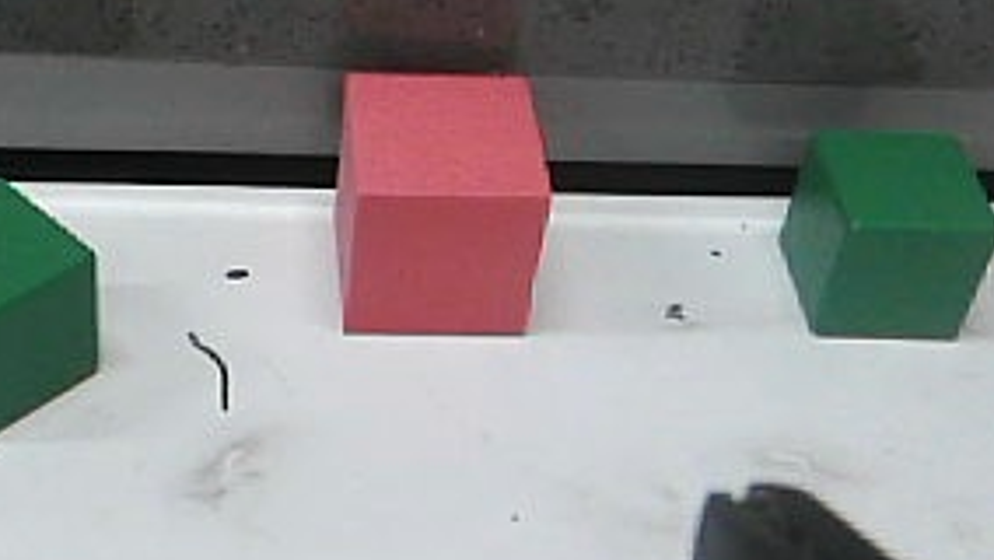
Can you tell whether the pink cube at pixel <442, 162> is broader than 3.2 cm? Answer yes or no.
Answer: yes
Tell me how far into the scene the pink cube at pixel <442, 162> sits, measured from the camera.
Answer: 52.0 cm or so.
